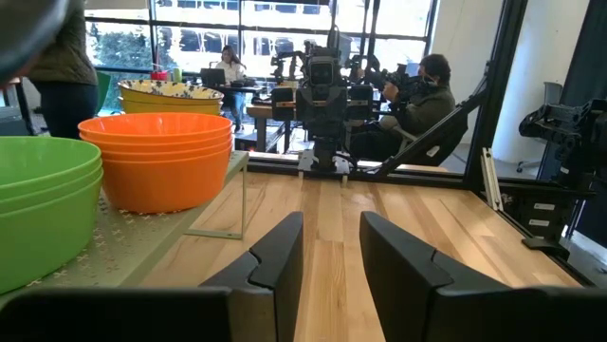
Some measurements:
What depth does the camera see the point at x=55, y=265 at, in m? 0.164 m
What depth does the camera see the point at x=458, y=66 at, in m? 3.777 m
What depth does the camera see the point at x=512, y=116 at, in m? 3.670 m
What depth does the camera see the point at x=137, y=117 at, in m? 0.290 m
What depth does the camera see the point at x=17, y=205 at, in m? 0.135 m
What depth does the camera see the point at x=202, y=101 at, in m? 0.347 m
